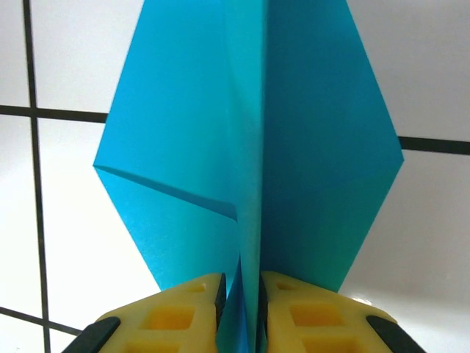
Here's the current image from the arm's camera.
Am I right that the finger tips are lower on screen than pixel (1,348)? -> no
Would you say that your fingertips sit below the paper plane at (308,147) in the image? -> yes
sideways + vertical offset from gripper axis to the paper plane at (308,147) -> 2.1cm right and 4.1cm up
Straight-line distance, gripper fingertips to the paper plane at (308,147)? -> 4.9cm
